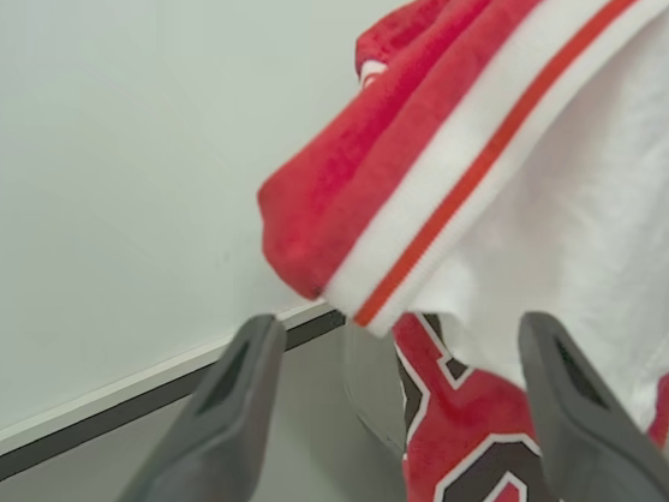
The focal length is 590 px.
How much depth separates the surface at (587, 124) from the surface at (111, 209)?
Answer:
20.2 inches.
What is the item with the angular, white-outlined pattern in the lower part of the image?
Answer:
It appears to be a piece of patterned cloth.
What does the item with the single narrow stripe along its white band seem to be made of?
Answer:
Soft woven or knitted fabric.
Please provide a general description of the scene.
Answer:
Two grey gripper fingers extend into the view from the bottom edge, with red and white textiles between and above them. A plain, pale surface fills much of the left side, bordered below by a light ledge and a dark strip. A grey area lies beneath the strip.
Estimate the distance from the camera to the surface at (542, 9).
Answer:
4.5 inches.
